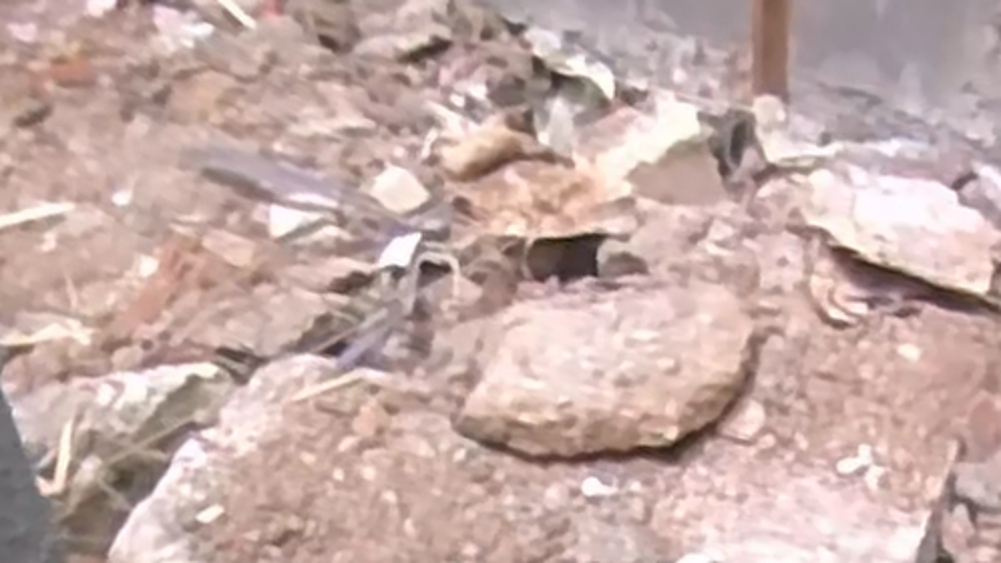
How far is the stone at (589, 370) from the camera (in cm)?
79.2
